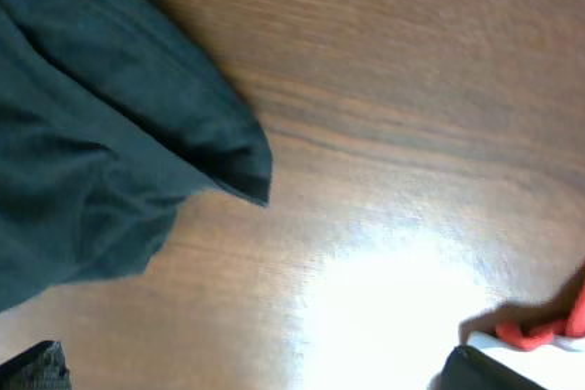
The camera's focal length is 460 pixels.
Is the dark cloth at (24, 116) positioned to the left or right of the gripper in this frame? Left
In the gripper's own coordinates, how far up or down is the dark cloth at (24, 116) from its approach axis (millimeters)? Up: 11 mm
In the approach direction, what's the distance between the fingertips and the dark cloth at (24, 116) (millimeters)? 164 mm
